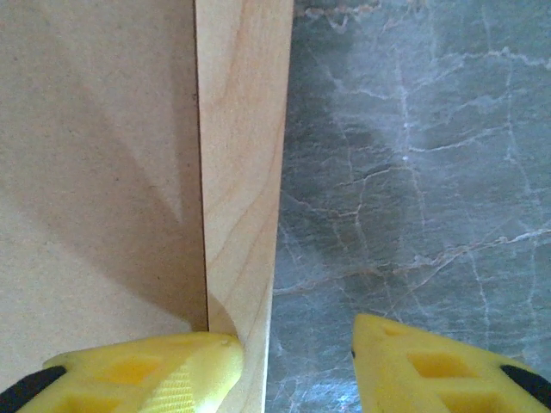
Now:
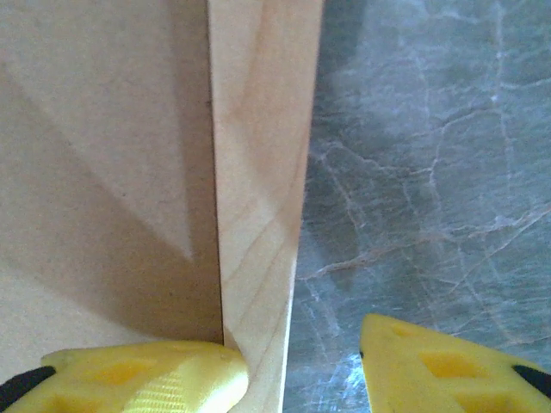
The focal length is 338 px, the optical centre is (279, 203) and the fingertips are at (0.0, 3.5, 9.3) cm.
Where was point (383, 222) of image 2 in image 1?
[317, 255]
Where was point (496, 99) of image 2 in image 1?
[407, 159]
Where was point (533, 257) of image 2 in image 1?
[450, 293]
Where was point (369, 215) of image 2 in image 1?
[305, 249]
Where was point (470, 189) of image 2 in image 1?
[391, 231]
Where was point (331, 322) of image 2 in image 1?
[274, 342]
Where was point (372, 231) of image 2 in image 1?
[307, 263]
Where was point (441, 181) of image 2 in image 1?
[365, 223]
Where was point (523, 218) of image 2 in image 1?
[439, 259]
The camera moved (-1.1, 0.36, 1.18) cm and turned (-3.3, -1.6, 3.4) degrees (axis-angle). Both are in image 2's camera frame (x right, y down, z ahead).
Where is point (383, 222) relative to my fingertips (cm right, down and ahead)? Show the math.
Same point in image 1: (317, 255)
Lens distortion: small
With the camera's turn undone = (317, 255) rotated by (3.3, 1.6, -3.4) degrees = (329, 233)
Shift in x = 329 - 383 = -54 px
Pixels from centre = 329 - 279 = 50 px
Depth = (focal length × move right - pixels from centre × move ahead) / shift = (338 × (-1.1) - 50 × 1.18) / (-54) = (-371.8 - 59) / (-54) = -430.8 / (-54) = 8.0 cm
Right of the camera = (x - centre x) × depth / focal length = (383 - 279) × 8.0 / 338 = 2.5 cm
Down from the camera = (y - centre y) × depth / focal length = (222 - 203) × 8.0 / 338 = 0.4 cm
Offset = (right, down, depth) - fingertips = (2.5, 0.4, 8.0) - (0.0, 3.5, 9.3) = (2.5, -3.1, -1.3) cm
Would the fingertips close on that exact spot? no
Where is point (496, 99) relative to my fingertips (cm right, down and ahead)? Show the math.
Same point in image 1: (407, 159)
Lens distortion: small
With the camera's turn undone = (407, 159) rotated by (3.3, 1.6, -3.4) degrees = (416, 130)
Shift in x = 416 - 496 = -80 px
Pixels from centre = 416 - 279 = 137 px
Depth = (focal length × move right - pixels from centre × move ahead) / shift = (338 × (-1.1) - 137 × 1.18) / (-80) = (-371.8 - 161.66) / (-80) = -533.46 / (-80) = 6.7 cm
Right of the camera = (x - centre x) × depth / focal length = (496 - 279) × 6.7 / 338 = 4.3 cm
Down from the camera = (y - centre y) × depth / focal length = (99 - 203) × 6.7 / 338 = -2.1 cm
Offset = (right, down, depth) - fingertips = (4.3, -2.1, 6.7) - (0.0, 3.5, 9.3) = (4.3, -5.6, -2.6) cm
Would the fingertips close on that exact spot? no
